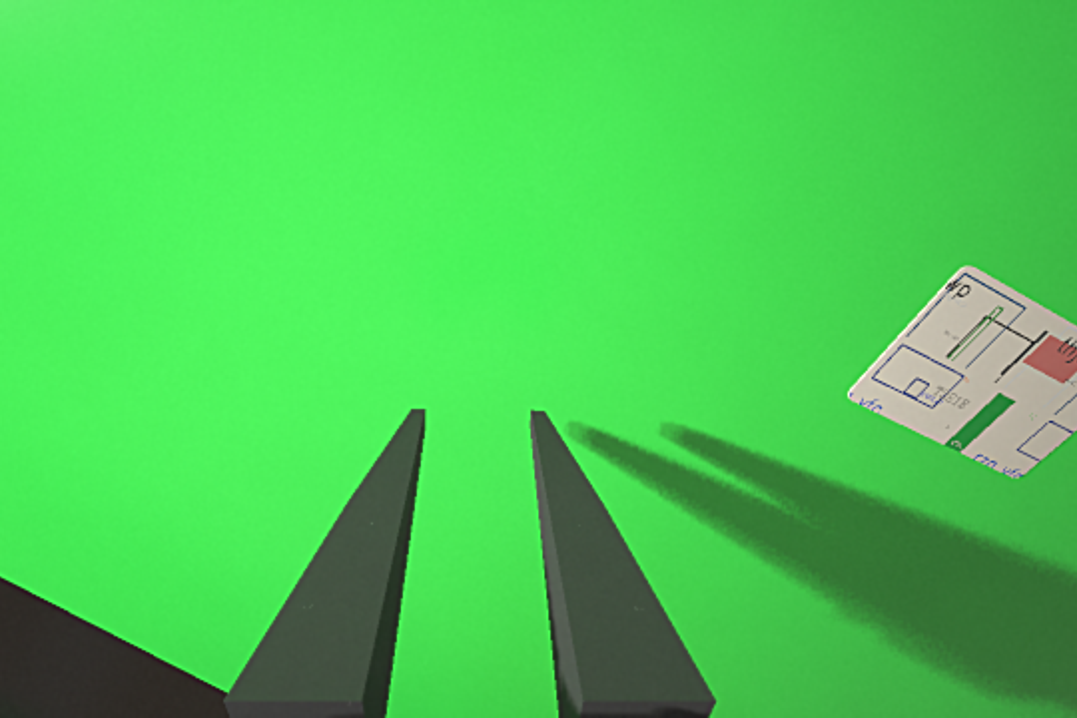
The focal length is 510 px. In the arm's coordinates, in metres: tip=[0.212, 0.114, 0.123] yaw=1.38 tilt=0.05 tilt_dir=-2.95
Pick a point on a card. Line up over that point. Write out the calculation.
Card: pixel (992, 375)
Where the gripper would land: (481, 364)
Offset right in the image ≈ 0.177 m
Offset up in the image ≈ 0.002 m
Image right, in the arm's axes = (cos(yaw), sin(yaw)) = (cos(1.38), sin(1.38)) = (0.190, 0.982)
Image up, in the arm's axes = (-sin(yaw), cos(yaw)) = (-0.982, 0.190)
Move = offset right × image right + offset up × image up = 0.177 × (0.190, 0.982) + 0.002 × (-0.982, 0.190) = (0.032, 0.174) m
Target = tip + move = (0.212, 0.114) + (0.032, 0.174) = (0.244, 0.288) m
Length of the move = √(0.032² + 0.174²) = 0.177 m
Lined up already (within 0.02 m)? 0.177 ≥ 0.02, so no
